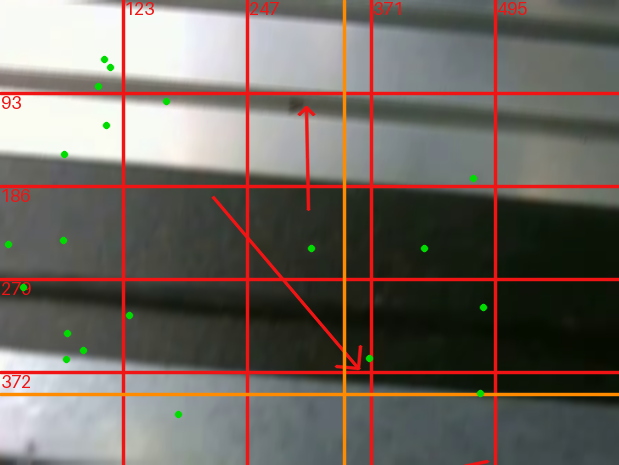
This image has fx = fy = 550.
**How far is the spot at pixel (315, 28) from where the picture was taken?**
8.7 inches

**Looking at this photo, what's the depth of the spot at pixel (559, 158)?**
8.2 inches

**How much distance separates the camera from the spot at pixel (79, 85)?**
8.7 inches

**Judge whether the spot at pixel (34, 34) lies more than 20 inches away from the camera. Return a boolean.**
false

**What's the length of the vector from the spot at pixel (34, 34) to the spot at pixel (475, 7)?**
6.9 inches

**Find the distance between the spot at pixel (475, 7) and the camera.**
8.7 inches

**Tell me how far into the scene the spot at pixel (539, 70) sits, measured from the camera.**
8.5 inches

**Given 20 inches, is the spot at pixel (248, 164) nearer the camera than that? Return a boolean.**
true

